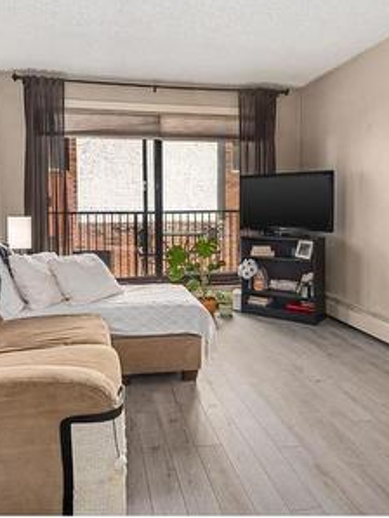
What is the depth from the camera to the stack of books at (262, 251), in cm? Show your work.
Opposite edges: (250, 251), (274, 251)
Real size parallel to the image plane ≈ 23.3 cm
Size in pixels = 274 − 250 = 24 px
Focal length ≈ 430 px
Distance from the camera = focal length × real size ÷ size in pixels = 430 × 23.3 ÷ 24 = 417.5 cm
